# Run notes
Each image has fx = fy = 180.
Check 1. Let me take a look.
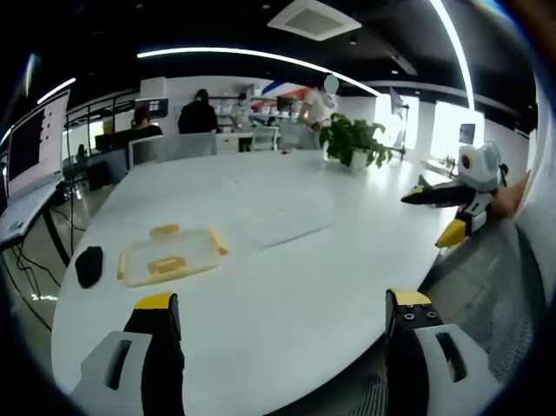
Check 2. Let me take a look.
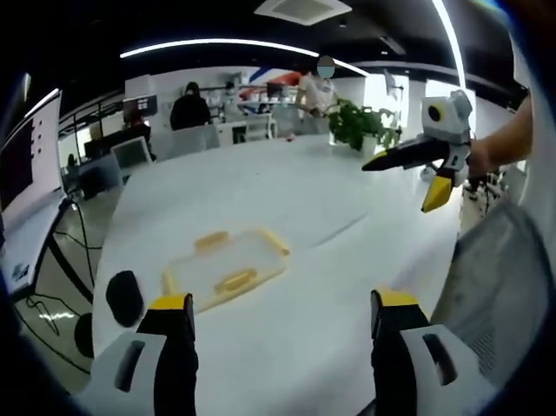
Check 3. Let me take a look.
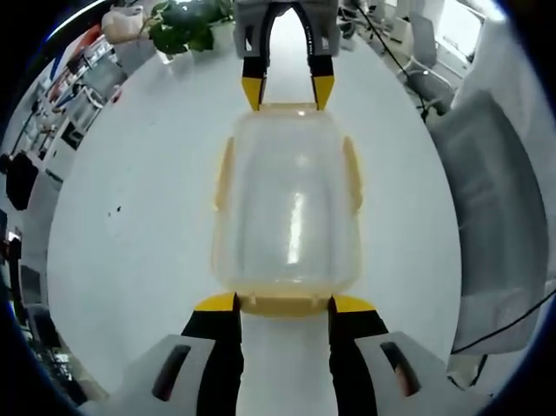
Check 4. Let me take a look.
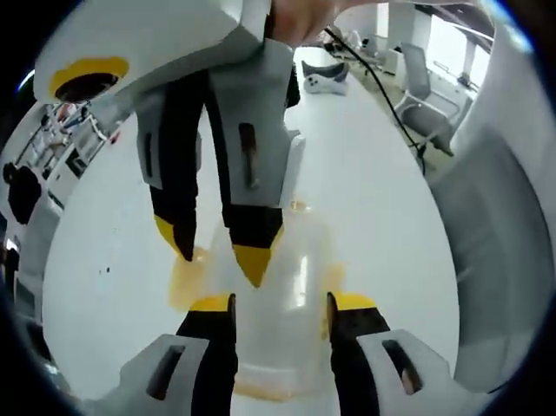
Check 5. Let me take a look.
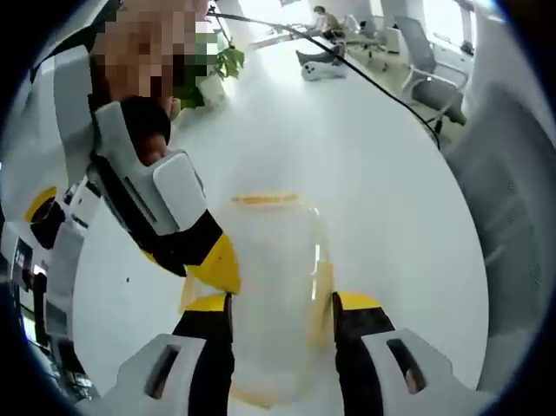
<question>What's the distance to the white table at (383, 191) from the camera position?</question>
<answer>Approximately 0.213 metres.</answer>
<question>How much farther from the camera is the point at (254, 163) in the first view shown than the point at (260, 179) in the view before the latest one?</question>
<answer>0.824 metres.</answer>
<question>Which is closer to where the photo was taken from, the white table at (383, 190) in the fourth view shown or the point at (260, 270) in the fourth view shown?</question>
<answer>The point at (260, 270) in the fourth view shown.</answer>
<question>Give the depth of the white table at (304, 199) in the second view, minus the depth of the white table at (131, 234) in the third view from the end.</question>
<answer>0.230 metres.</answer>
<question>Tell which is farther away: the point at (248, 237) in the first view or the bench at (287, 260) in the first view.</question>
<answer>The point at (248, 237) in the first view.</answer>
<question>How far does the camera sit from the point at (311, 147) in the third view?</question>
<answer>Approximately 0.222 metres.</answer>
